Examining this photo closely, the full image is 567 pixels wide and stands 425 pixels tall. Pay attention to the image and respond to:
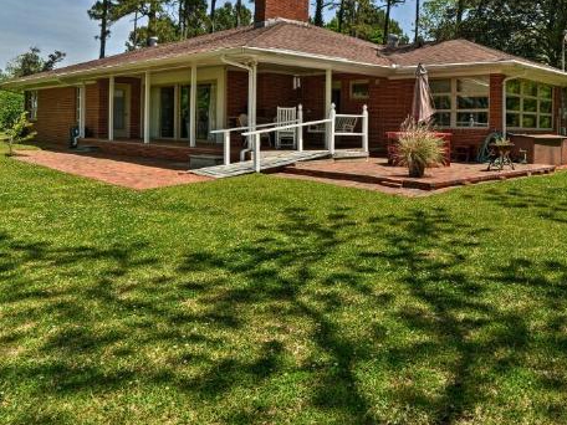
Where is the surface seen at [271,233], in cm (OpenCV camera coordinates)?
(-5, 21, 635)

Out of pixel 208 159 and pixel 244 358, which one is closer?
pixel 244 358

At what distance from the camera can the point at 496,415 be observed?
2.41 metres

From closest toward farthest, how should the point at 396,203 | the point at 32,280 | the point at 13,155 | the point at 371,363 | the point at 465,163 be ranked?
the point at 371,363 → the point at 32,280 → the point at 396,203 → the point at 465,163 → the point at 13,155

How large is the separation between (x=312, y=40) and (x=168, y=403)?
13358mm

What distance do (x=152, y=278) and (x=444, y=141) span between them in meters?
8.02

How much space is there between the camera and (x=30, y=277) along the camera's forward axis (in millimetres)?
5313

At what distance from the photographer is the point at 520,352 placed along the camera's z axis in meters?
2.95

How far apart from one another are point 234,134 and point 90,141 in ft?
21.6

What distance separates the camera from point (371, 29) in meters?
31.0

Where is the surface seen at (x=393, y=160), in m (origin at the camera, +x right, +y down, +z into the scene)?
(2.74, -1.26, 11.46)

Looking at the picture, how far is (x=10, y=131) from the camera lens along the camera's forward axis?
2012 cm

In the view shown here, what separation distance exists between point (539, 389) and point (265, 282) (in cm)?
260

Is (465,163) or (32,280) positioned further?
(465,163)

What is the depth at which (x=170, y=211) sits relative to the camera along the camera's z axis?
7929 millimetres

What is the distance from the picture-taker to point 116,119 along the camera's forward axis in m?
20.5

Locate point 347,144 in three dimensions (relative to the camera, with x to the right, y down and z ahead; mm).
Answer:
(2033, -2072, 14452)

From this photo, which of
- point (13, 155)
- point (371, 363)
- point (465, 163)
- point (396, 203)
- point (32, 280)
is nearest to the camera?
point (371, 363)

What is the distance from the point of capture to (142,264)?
5.47 meters

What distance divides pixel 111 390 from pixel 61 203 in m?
6.30

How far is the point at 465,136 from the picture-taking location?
1299cm

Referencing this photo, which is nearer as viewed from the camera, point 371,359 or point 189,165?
point 371,359

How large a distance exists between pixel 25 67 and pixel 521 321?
74677 mm
